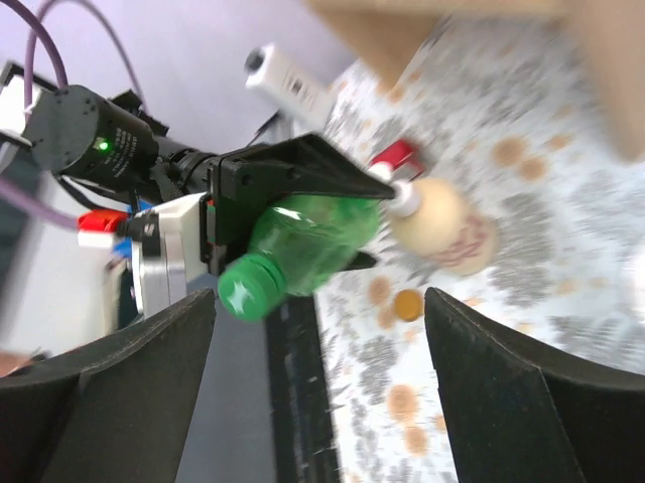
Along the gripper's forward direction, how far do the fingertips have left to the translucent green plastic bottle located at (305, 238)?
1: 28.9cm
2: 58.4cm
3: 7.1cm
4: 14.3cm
3
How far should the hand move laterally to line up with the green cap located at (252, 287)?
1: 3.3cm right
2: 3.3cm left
2
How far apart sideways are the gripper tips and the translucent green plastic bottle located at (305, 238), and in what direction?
0.9cm left
